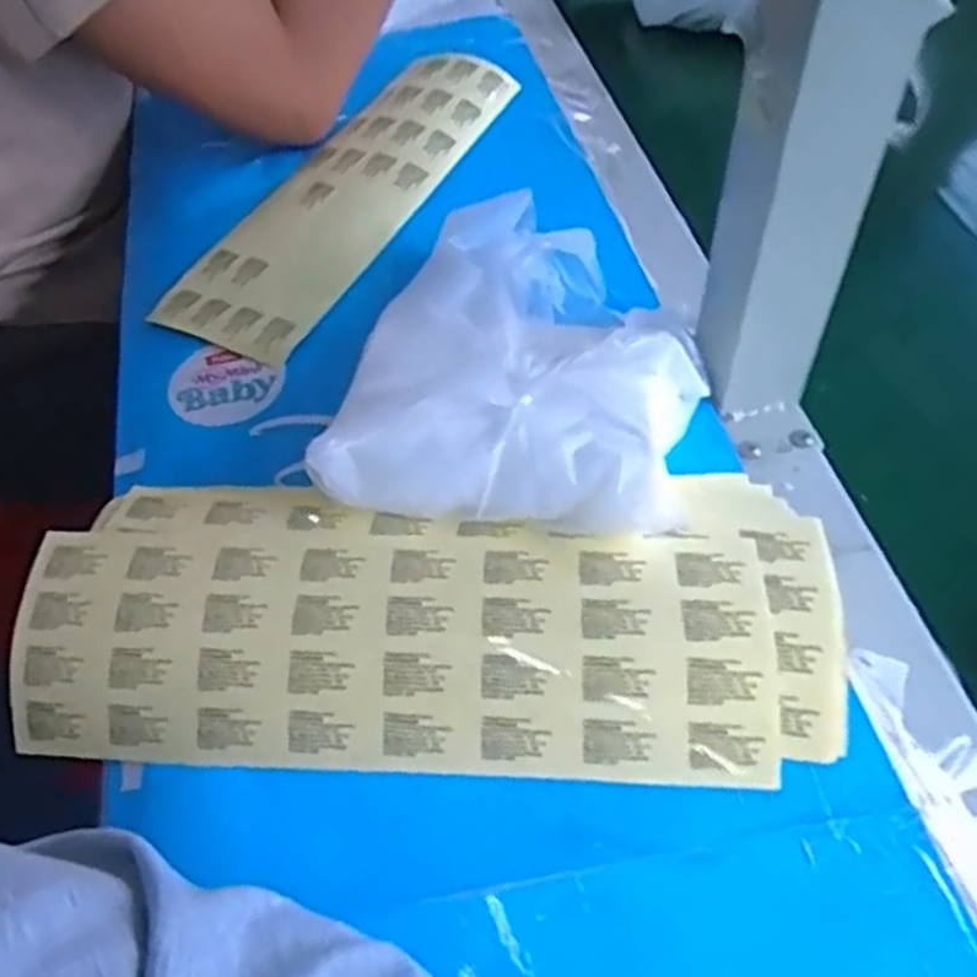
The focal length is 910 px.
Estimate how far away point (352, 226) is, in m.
0.562
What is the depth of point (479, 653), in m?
0.355
